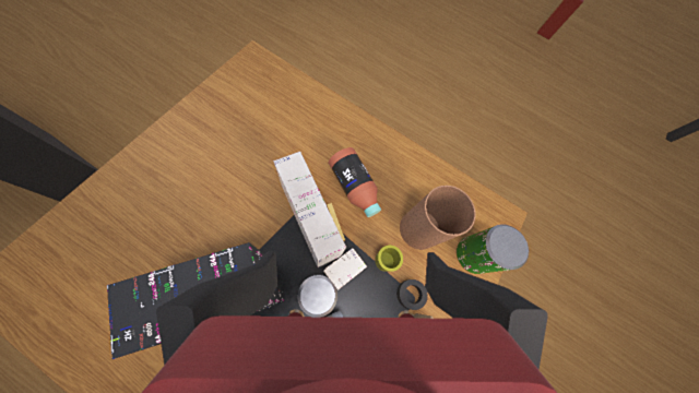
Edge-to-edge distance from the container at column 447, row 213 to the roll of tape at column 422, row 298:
6.0 cm
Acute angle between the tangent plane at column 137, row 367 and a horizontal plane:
0 degrees
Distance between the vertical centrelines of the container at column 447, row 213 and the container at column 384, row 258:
9.7 cm
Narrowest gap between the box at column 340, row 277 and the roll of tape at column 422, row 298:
7.1 cm
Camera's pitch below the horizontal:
69 degrees
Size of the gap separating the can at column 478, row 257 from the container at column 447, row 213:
4.0 cm
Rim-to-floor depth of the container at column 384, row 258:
3.9 cm
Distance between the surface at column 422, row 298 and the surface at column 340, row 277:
15.1 cm
